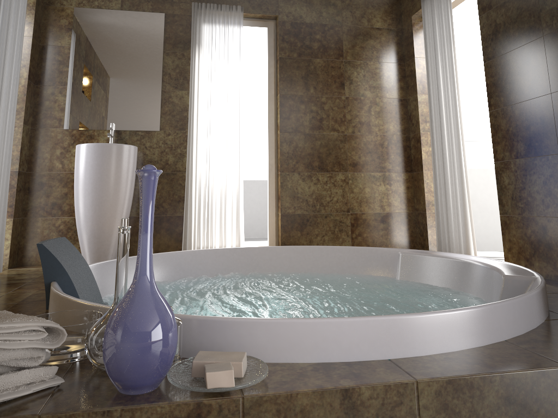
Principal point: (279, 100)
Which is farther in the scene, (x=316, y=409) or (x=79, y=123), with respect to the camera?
(x=79, y=123)

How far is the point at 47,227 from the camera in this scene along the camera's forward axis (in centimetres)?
371

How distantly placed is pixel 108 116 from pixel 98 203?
83 cm

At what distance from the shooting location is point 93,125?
3932 millimetres

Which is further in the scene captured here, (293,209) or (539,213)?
(293,209)

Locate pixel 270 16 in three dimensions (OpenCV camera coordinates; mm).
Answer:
(-86, -810, 4497)

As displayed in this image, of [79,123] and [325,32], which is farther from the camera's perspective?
[325,32]

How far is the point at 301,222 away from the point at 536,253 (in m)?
1.86

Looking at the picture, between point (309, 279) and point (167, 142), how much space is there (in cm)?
209

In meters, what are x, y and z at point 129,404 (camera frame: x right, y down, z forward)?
(-0.25, 0.52, 0.80)

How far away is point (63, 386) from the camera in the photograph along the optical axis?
88 cm

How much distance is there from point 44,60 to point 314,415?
12.6 feet

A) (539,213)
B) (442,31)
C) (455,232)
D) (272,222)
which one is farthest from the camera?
(272,222)

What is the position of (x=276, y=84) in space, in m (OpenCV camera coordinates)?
(-0.02, -0.16, 4.47)

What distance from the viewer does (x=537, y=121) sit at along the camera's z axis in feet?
9.45

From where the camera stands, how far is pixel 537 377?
95cm

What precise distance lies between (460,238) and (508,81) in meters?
1.25

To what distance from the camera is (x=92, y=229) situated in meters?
3.41

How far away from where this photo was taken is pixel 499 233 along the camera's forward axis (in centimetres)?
397

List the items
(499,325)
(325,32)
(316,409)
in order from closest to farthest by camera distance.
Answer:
(316,409)
(499,325)
(325,32)

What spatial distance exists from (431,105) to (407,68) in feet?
2.12

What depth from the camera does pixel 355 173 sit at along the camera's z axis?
14.1 ft

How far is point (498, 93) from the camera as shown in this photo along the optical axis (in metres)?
3.25
